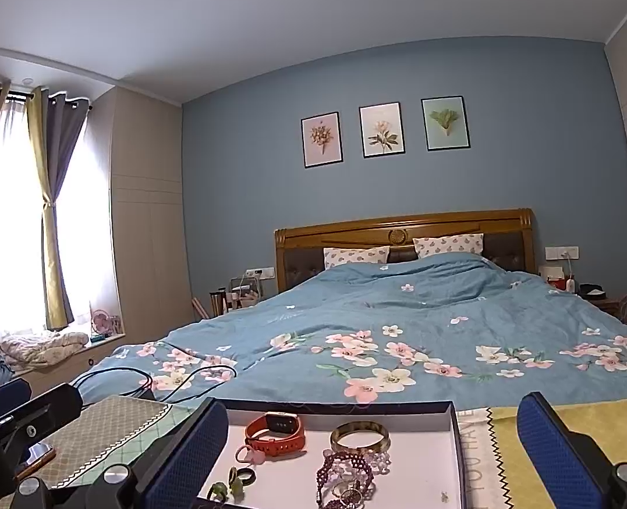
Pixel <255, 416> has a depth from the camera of 40.1 cm.
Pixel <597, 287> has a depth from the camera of 185.3 cm.
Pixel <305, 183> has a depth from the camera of 264.4 cm.
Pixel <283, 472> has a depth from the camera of 29.4 cm.
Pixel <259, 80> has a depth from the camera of 278.6 cm.
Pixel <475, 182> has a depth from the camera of 220.0 cm.
